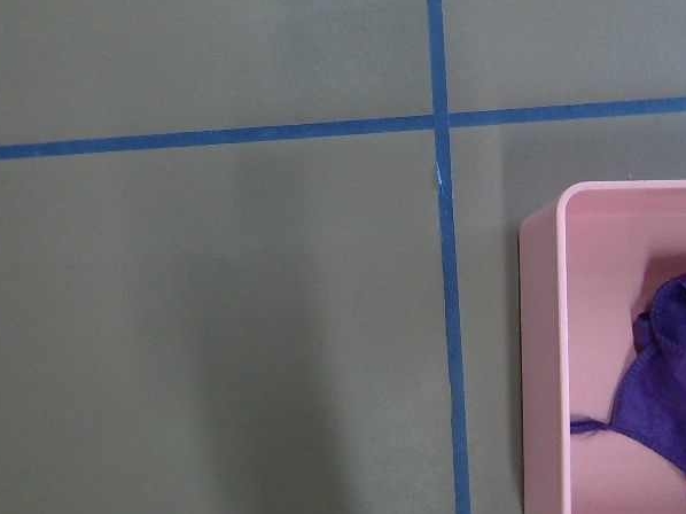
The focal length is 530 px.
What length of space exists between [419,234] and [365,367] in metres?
0.101

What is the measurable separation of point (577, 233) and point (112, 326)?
0.335 m

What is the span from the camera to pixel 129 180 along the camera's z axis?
0.383 m

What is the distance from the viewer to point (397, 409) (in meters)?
0.375

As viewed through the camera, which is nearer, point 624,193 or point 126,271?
point 624,193

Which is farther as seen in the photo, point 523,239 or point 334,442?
point 334,442

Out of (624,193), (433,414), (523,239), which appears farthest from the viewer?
(433,414)

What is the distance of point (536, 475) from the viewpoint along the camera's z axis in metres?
0.328

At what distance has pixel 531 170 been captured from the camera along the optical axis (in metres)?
0.367

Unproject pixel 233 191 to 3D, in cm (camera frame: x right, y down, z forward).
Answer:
(-7.8, -4.7, 37.9)

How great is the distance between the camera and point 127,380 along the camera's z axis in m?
0.385

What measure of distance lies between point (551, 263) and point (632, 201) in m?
0.074

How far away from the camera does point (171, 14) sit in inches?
14.94

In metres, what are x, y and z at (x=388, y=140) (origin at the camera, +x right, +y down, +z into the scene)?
(0.032, -0.082, 0.372)

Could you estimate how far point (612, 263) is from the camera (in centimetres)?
36.2

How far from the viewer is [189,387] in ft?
1.255

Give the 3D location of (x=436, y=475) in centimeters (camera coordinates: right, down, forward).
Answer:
(6.6, 15.4, 37.4)

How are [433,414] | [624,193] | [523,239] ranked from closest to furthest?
[624,193], [523,239], [433,414]

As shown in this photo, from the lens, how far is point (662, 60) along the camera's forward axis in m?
0.361

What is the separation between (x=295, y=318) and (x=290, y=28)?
0.206 m

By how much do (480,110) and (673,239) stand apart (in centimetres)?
15.9
